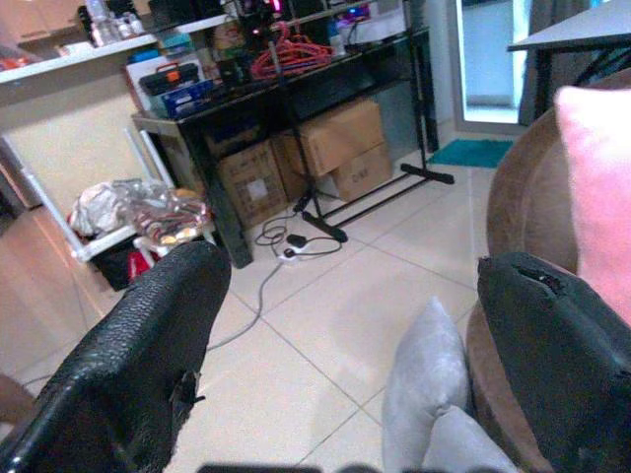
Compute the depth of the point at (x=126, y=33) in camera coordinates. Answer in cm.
approximately 187.7cm
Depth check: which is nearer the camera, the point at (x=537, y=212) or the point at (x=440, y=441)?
the point at (x=440, y=441)
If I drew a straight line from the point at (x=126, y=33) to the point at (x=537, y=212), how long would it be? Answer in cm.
approximately 197.5cm
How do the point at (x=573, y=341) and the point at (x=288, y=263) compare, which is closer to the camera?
the point at (x=573, y=341)
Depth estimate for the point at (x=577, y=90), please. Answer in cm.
approximately 35.2cm
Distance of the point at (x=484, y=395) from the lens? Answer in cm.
approximately 62.7cm
